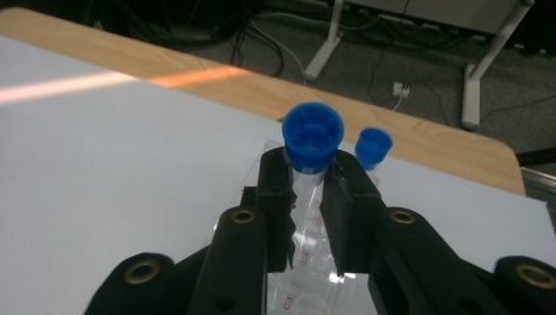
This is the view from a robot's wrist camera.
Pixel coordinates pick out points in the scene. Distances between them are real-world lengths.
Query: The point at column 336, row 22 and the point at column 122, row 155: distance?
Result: 1.483 m.
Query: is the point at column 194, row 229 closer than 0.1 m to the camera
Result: No.
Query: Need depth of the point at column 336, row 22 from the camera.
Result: 1.496 m.
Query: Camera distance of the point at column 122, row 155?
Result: 0.274 m.
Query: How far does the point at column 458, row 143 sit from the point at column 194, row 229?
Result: 0.305 m.
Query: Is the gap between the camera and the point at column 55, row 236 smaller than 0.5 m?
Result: Yes.
